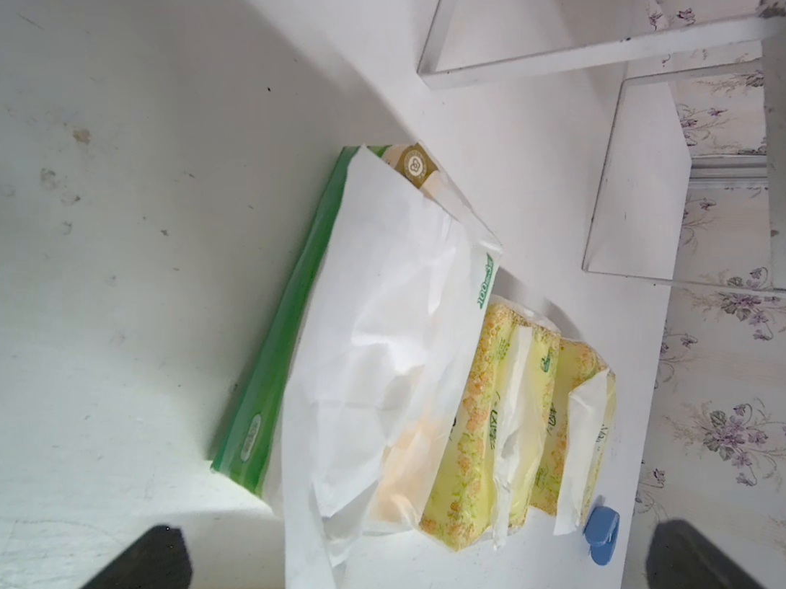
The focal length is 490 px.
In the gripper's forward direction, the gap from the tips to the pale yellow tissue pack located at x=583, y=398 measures 22.3 cm.
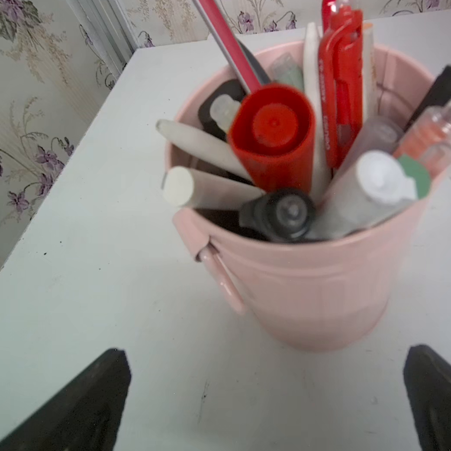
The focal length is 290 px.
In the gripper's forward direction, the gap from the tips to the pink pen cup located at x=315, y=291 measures 0.6 cm.
